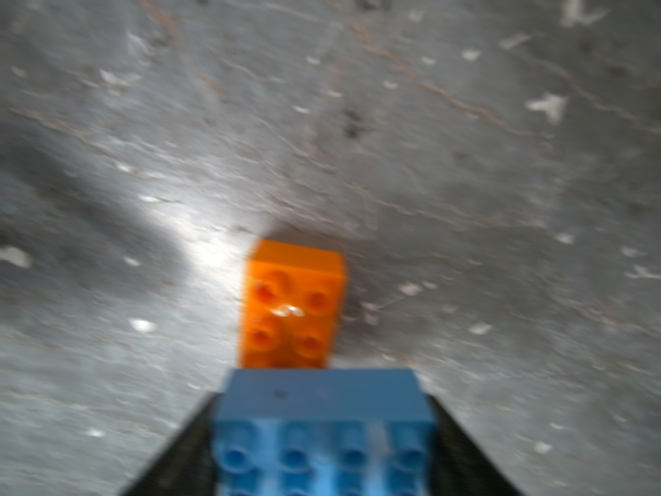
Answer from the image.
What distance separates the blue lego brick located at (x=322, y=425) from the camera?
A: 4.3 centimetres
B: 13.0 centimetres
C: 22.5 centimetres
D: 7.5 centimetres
D
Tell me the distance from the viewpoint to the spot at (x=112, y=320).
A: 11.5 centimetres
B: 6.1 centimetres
A
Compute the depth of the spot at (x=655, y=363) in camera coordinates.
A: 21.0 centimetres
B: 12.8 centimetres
B
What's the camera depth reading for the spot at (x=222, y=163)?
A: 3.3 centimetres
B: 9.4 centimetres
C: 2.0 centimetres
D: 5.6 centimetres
B
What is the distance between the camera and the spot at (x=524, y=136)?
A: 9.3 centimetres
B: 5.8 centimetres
A
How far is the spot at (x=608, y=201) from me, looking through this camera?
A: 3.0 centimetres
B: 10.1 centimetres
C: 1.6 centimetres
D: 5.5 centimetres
B
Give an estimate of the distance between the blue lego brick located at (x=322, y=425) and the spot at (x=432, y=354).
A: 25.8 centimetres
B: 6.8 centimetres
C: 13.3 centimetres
B
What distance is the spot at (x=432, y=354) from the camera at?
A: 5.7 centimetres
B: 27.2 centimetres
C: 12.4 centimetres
C
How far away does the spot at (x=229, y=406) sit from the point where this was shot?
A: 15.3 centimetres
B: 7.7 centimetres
B
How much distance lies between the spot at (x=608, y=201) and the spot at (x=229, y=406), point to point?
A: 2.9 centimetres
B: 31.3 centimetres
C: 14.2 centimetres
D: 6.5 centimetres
C
